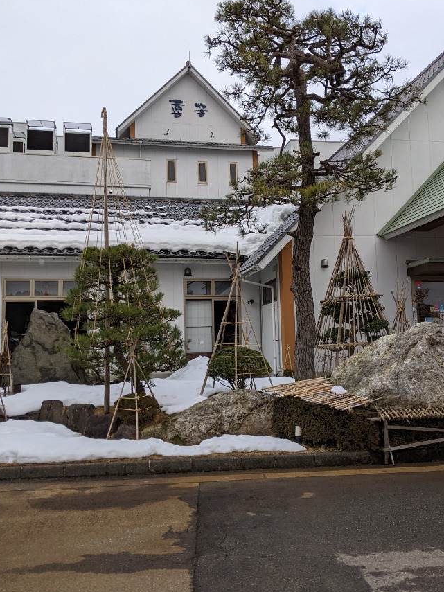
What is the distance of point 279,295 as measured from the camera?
38.4 feet

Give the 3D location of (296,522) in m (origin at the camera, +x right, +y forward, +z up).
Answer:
(0.62, 4.56, -1.89)

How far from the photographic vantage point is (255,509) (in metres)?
4.96

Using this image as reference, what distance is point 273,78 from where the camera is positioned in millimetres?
9005

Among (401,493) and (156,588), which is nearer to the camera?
(156,588)

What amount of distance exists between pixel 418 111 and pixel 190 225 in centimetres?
623

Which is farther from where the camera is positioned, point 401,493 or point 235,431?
point 235,431

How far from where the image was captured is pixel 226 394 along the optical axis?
7.85m

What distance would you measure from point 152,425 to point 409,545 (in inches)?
172

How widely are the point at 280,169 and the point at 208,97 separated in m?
15.2

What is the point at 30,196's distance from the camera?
17572mm

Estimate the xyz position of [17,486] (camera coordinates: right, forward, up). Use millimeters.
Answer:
(-2263, 6122, -2110)

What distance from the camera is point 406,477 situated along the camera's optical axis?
595 centimetres

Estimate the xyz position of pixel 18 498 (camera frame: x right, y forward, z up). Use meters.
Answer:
(-2.08, 5.64, -2.06)

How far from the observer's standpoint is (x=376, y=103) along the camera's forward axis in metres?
9.47

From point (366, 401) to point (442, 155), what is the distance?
823 centimetres

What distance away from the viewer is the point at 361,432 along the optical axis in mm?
6632

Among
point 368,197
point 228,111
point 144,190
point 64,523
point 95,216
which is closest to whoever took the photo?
point 64,523

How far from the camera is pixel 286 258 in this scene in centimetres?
1153

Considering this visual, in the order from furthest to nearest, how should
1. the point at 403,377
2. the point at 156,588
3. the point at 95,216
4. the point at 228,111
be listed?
the point at 228,111
the point at 95,216
the point at 403,377
the point at 156,588

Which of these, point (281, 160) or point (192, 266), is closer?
point (281, 160)

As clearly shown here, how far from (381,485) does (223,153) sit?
690 inches

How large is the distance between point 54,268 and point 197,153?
1057 centimetres
